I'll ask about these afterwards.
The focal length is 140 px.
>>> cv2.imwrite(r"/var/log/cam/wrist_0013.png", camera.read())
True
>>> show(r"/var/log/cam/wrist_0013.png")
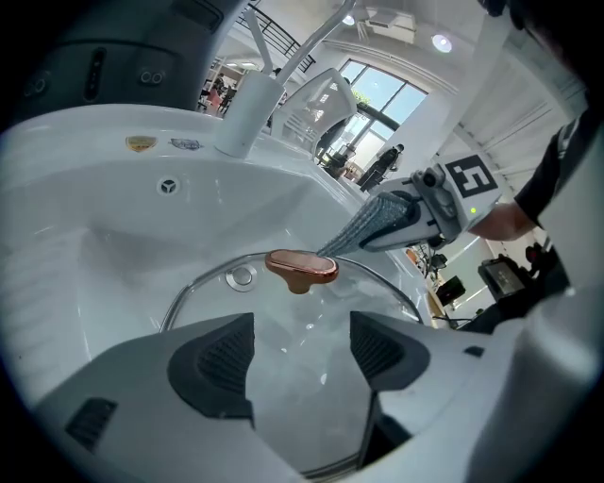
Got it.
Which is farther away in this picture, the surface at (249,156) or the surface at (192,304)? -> the surface at (249,156)
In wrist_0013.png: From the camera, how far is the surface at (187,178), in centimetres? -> 13.2 centimetres
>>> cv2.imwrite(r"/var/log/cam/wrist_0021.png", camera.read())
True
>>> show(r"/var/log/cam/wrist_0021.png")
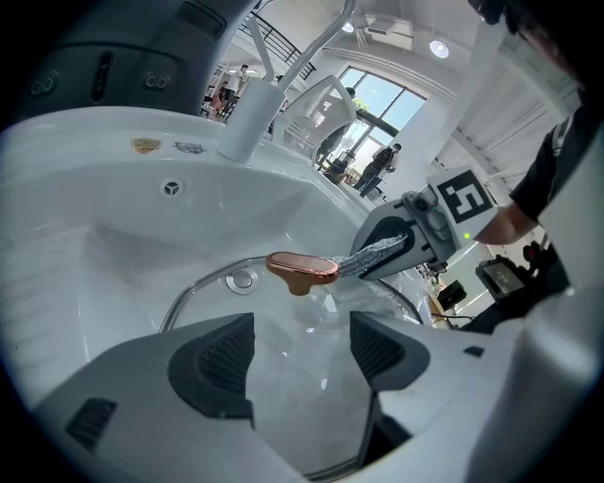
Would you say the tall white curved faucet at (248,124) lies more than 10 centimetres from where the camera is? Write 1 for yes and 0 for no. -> 1
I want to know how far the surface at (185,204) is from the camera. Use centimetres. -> 14.9 centimetres
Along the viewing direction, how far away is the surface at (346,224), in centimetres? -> 31.8 centimetres
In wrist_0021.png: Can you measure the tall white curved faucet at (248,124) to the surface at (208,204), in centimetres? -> 12.3 centimetres
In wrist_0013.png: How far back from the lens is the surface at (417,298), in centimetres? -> 22.1 centimetres
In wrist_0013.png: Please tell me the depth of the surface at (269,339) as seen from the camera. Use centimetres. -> 19.6 centimetres
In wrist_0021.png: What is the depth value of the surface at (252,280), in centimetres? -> 26.1 centimetres
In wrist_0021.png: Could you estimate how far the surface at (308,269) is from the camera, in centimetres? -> 13.0 centimetres
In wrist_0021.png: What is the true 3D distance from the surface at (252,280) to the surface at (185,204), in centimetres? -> 17.6 centimetres
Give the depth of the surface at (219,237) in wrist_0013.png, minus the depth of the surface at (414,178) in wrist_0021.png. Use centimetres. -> -302.4 centimetres
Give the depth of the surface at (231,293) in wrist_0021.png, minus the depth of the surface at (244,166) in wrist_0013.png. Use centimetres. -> 3.7 centimetres
